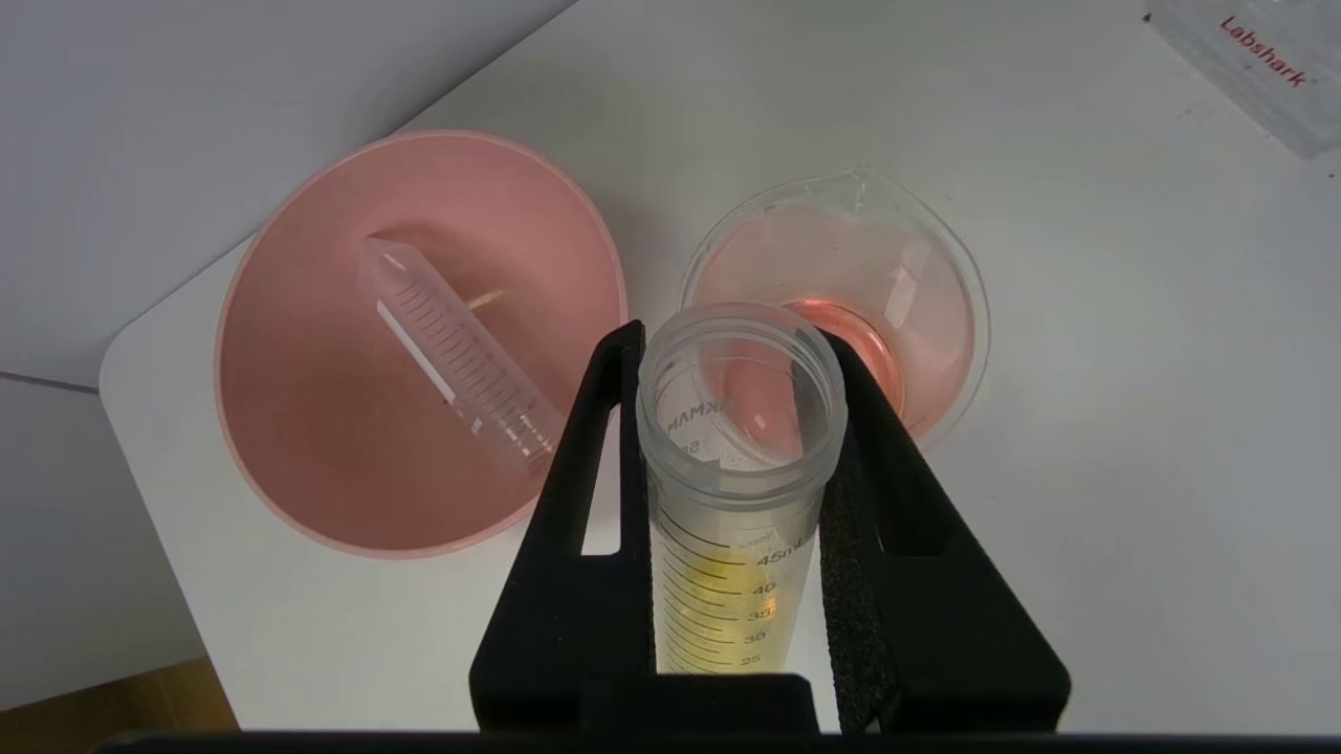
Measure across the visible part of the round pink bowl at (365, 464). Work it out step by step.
Actual size ≈ 14.8 cm
Opposite edges: (310, 536), (509, 143)
Size in the image = √((509 - 310)² + (536 - 143)²) = 441 px
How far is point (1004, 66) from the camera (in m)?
0.29
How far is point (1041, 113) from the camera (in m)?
0.29
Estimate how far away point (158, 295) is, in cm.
33.2
